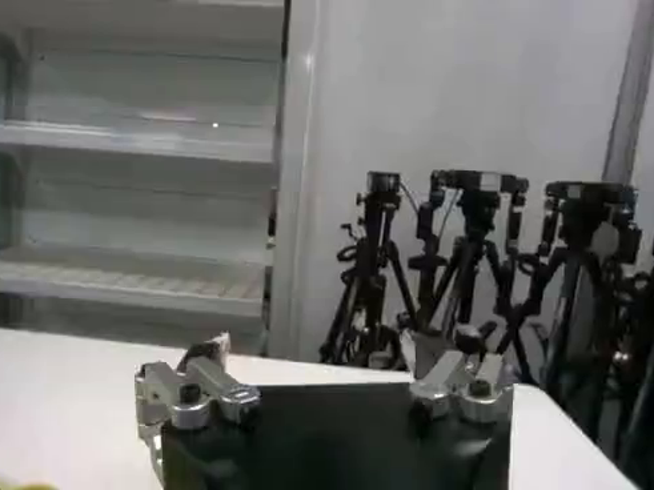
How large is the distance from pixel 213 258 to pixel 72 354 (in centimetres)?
85.9

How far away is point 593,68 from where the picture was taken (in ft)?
4.903

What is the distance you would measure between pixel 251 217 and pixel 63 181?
62.4 centimetres

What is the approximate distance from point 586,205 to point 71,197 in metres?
1.505

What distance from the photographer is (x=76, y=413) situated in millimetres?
425

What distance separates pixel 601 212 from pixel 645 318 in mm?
274

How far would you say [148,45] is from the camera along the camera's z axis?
1340 mm

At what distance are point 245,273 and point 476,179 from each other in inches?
26.92

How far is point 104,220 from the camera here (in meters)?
1.396

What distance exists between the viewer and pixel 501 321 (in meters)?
1.308

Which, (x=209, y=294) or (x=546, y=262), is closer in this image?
(x=209, y=294)

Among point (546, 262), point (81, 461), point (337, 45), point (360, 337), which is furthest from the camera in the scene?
point (337, 45)

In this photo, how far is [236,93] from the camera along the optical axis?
137.3 cm

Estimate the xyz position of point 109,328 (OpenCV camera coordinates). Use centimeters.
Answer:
(-71.1, 27.2, 140.5)

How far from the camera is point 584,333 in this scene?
114.3cm

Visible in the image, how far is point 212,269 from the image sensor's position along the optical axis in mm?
1292

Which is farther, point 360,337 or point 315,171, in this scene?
point 315,171

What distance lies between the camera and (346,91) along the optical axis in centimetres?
148.5

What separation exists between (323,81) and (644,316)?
1.127 meters

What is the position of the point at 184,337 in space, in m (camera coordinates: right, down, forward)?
(-0.460, 0.298, 1.398)

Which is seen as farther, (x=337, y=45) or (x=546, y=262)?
(x=337, y=45)

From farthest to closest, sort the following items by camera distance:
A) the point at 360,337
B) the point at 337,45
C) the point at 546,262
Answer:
the point at 337,45 → the point at 546,262 → the point at 360,337

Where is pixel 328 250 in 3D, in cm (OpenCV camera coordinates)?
(0.2, 2.1, 150.5)
